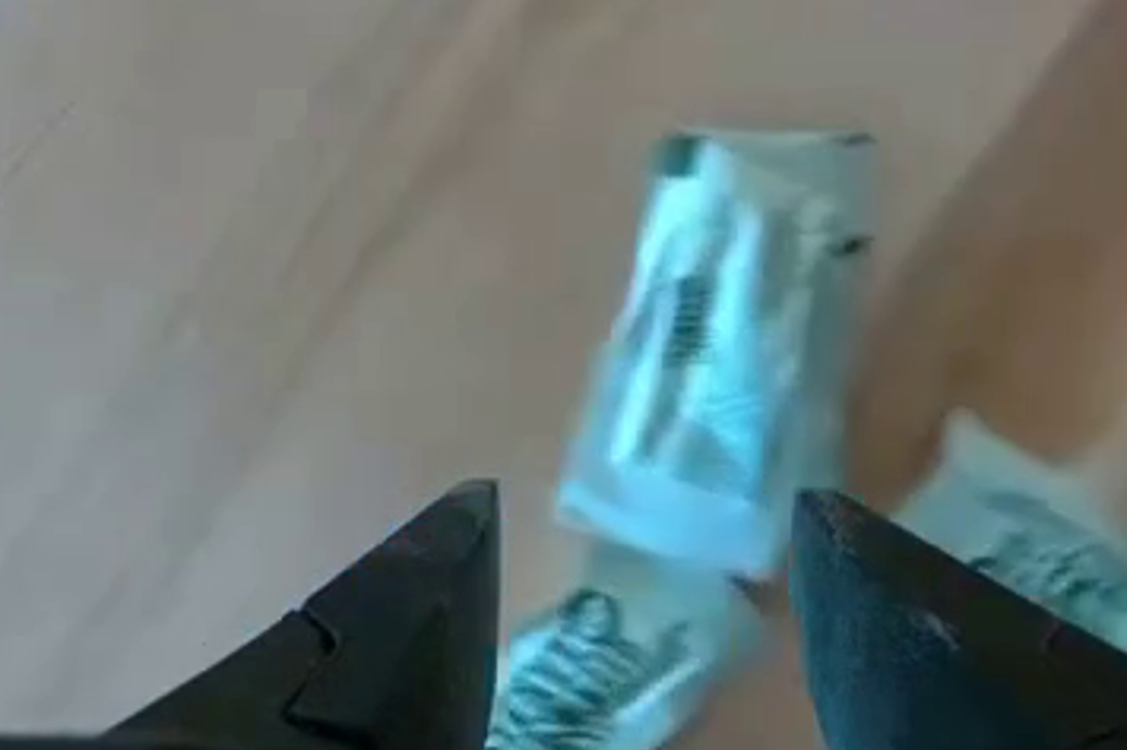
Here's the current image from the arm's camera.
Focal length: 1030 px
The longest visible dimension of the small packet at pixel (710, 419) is 7 cm.
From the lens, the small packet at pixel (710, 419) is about 15 cm away.
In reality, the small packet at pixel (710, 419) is 4 cm wide.
